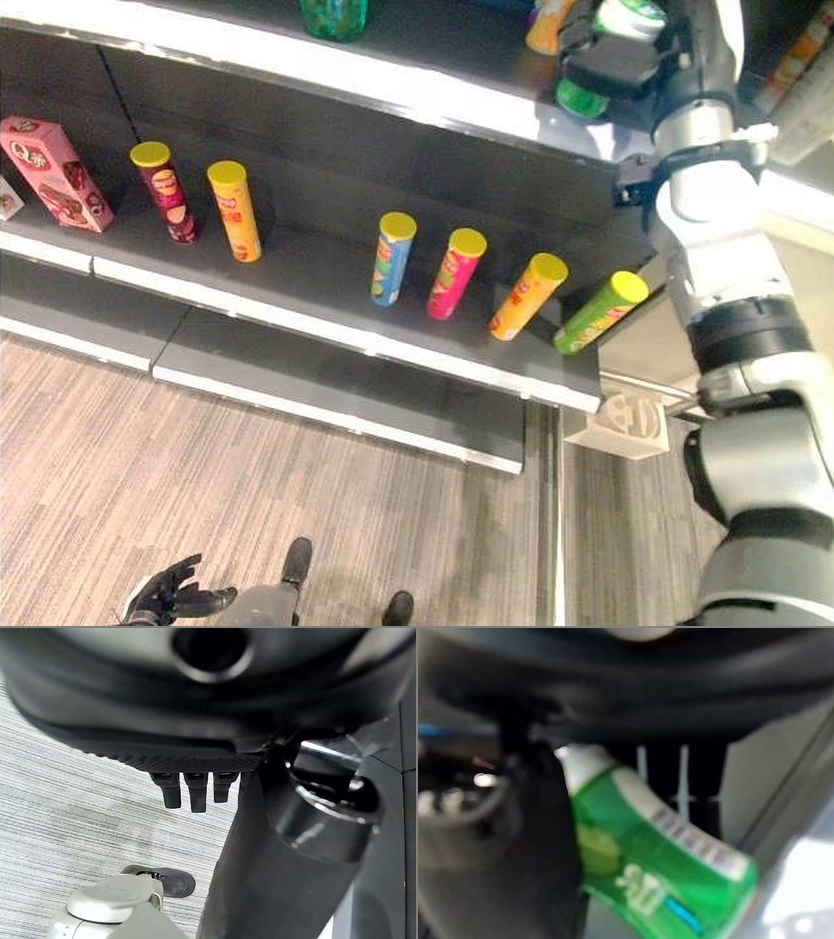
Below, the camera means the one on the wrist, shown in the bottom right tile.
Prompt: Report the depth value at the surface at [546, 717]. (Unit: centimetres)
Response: ~6.4 centimetres

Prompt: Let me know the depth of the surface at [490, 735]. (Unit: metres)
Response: ~0.062 metres

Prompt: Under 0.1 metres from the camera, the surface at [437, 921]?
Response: yes

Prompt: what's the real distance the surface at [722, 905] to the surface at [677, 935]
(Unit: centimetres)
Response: ~1.7 centimetres

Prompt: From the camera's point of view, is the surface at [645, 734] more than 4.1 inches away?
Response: no

